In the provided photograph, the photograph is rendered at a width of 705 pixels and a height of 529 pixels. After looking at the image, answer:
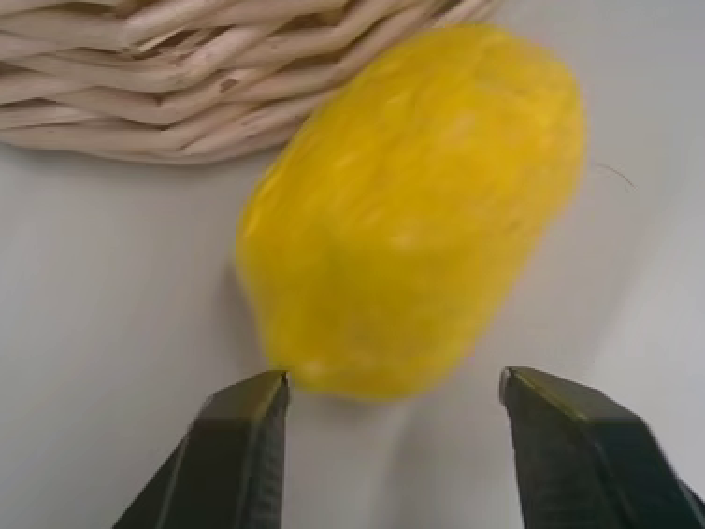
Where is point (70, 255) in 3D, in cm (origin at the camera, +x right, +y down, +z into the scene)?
(-5.7, -0.2, 14.9)

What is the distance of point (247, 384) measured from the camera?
0.302 ft

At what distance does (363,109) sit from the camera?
110mm

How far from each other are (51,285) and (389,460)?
7.5 cm

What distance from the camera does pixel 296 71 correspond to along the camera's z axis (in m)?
0.136

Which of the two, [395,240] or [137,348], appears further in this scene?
[137,348]

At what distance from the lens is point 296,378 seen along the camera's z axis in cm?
11.2

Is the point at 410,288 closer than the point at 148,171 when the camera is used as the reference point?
Yes

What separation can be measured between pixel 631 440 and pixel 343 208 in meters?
0.049

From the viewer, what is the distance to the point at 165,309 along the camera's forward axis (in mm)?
143

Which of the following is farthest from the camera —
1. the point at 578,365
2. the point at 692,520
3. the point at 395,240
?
the point at 578,365

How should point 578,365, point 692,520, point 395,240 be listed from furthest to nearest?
point 578,365 → point 395,240 → point 692,520

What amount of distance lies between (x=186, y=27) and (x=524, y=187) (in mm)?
58

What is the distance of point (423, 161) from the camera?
103 millimetres

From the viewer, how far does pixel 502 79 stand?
0.110 m

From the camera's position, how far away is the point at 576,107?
11.6 cm

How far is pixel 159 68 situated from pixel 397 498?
81 millimetres

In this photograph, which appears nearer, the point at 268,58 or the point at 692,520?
the point at 692,520

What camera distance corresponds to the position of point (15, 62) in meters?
0.125

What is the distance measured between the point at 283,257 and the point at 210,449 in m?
0.041

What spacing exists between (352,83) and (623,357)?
0.241 ft

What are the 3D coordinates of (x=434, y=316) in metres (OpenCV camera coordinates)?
(0.012, 0.008, 0.105)

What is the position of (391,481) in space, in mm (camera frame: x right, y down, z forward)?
(7, 37, 124)
